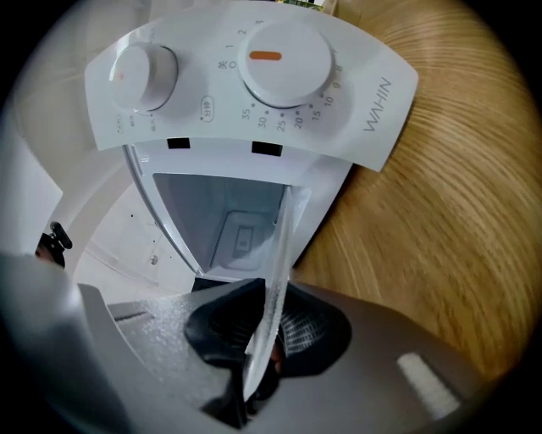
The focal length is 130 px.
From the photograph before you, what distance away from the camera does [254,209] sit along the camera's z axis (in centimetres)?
49.0

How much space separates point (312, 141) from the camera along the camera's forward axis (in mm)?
65

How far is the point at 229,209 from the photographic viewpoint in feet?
1.549

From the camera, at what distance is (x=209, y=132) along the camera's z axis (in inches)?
2.46

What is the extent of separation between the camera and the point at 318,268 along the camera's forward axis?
0.168 metres

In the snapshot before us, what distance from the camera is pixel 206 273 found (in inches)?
11.63

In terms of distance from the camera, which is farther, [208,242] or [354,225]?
[208,242]

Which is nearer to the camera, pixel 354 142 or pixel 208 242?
pixel 354 142

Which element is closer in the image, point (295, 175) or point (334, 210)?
point (295, 175)

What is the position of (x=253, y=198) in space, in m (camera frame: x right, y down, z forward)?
(-0.065, -0.058, 0.455)

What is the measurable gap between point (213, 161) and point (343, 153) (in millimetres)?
102

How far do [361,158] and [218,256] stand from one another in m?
0.384

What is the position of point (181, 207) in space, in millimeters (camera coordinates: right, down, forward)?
(-147, -13, 183)

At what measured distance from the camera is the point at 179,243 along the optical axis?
202mm

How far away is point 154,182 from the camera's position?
116mm

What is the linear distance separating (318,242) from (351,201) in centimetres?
8.2

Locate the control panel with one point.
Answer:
(253, 84)

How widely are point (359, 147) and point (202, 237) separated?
32.7 cm
